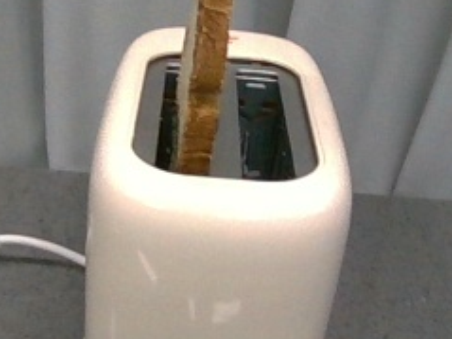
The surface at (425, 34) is 0.148 m above the table.
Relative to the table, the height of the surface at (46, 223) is 0.000 m.
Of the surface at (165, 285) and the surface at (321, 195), the surface at (321, 195) is higher.
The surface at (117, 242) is 0.137 m above the table.
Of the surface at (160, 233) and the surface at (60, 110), the surface at (160, 233) is higher.
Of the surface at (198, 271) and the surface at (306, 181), the surface at (198, 271) is lower.
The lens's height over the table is 0.339 m.
